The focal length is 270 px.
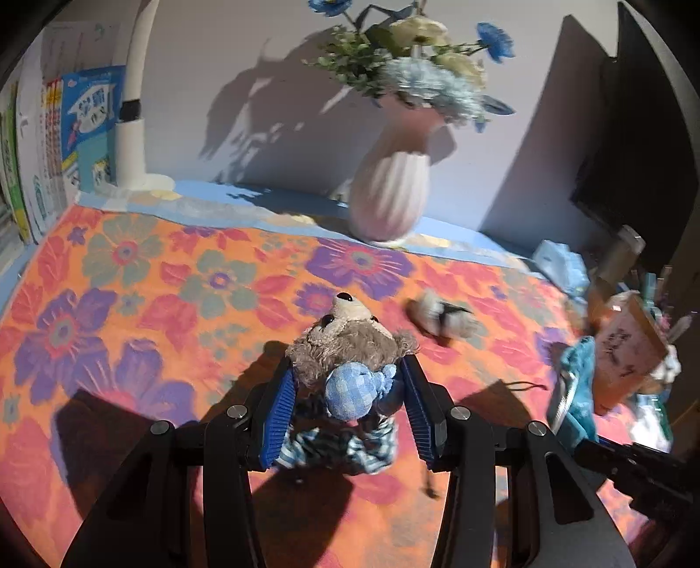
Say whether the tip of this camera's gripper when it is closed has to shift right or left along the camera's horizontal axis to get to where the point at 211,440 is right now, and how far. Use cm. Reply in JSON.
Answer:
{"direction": "left", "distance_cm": 3.8}

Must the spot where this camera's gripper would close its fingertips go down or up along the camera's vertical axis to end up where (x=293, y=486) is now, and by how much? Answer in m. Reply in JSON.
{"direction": "down", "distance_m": 0.065}

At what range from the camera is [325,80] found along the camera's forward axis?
0.283m

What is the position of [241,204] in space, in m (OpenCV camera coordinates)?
(-0.138, -0.114, 0.318)

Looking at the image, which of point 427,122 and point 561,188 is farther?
point 561,188

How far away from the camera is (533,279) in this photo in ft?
1.167

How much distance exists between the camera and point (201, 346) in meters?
0.154

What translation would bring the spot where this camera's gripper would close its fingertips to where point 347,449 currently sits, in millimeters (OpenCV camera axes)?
(0, 32, -30)

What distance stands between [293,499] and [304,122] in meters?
0.411

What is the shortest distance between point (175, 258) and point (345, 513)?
232 millimetres

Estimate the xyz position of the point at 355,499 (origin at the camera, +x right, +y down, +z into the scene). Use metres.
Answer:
(0.004, 0.109, 0.110)

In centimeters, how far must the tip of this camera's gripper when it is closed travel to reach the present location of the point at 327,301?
9.2

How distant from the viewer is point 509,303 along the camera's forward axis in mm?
290

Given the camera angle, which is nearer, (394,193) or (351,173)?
(394,193)

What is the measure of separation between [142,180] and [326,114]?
0.284 metres

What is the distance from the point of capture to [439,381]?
0.184 meters

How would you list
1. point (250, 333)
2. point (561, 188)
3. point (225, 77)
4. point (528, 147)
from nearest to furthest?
point (250, 333) < point (225, 77) < point (528, 147) < point (561, 188)

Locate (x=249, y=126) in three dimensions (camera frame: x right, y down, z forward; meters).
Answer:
(-0.141, -0.238, 0.316)

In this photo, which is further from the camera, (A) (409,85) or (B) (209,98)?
(B) (209,98)

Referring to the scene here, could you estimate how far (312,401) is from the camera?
115 millimetres

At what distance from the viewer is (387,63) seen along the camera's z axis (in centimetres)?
18.3

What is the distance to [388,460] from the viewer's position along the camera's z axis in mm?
113

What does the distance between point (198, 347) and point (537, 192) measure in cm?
59.7

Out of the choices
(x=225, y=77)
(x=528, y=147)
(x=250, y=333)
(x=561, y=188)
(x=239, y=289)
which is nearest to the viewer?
(x=250, y=333)

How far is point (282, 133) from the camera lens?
1.084ft

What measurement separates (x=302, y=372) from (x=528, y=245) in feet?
1.985

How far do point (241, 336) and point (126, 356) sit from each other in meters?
0.085
